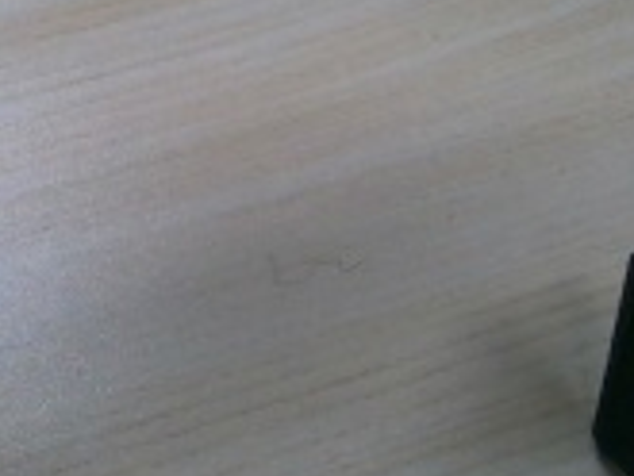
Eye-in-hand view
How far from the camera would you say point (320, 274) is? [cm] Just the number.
14.1
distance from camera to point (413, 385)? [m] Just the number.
0.136
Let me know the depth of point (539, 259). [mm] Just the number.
150
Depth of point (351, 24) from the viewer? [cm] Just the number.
16.5
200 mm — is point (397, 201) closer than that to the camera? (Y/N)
Y.
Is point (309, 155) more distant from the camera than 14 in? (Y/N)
N.
